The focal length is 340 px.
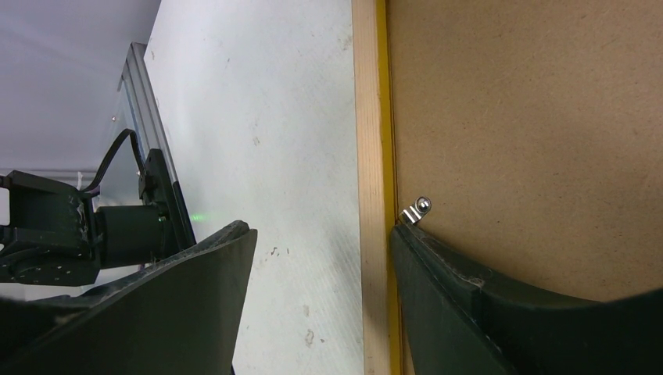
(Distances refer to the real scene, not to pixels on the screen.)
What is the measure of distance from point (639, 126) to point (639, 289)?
4.8cm

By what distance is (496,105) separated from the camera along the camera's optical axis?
0.126 m

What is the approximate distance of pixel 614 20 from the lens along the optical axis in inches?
4.03

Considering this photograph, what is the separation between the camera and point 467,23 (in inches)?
5.23

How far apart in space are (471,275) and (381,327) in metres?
0.077

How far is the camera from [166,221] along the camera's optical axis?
35.2cm

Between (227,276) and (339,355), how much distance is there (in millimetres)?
112

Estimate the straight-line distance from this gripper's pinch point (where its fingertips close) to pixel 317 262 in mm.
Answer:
65

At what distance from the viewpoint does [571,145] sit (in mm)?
109

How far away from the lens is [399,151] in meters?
0.155

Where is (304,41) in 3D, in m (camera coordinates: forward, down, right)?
(0.219, -0.095, -0.016)

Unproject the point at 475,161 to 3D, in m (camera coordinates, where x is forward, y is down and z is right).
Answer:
(0.131, -0.010, 0.057)

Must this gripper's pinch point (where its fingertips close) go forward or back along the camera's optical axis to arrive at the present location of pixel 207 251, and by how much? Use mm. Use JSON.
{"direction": "back", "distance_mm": 48}

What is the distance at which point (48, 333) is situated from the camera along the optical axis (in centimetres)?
4.6

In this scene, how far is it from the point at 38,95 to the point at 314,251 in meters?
0.520

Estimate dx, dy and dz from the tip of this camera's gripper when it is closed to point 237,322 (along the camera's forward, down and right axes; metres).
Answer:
(-0.023, 0.032, -0.031)

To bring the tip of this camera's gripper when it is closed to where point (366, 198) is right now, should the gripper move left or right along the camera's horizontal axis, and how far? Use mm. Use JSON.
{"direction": "right", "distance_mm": 20}

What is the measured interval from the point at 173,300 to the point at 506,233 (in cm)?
11.1

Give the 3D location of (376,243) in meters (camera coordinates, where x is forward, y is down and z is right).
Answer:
(0.152, 0.025, 0.021)

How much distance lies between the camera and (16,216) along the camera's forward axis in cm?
25.3

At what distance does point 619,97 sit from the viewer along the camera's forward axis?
101 millimetres

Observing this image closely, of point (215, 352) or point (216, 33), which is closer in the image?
point (215, 352)

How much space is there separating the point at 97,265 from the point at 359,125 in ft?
0.938

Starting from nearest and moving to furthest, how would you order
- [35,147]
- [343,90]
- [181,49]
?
[343,90]
[181,49]
[35,147]

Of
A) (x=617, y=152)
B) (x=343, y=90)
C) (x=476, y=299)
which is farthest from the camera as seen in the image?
(x=343, y=90)

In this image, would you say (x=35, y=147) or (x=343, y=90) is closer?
(x=343, y=90)

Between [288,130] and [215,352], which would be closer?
[215,352]
